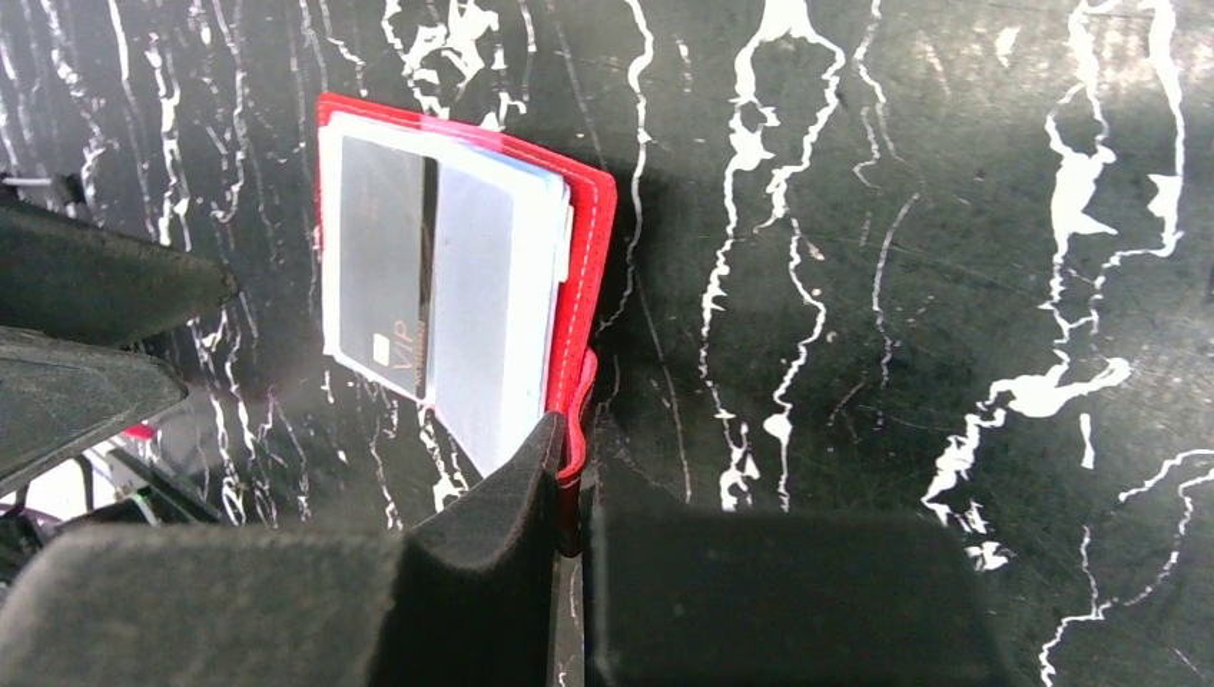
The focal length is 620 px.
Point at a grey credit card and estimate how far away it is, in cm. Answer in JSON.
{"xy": [390, 178], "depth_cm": 20.3}
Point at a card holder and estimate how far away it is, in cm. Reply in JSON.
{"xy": [591, 185], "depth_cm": 14.1}
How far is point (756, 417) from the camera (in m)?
0.163
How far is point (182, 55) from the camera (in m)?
0.287
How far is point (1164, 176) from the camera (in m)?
0.106
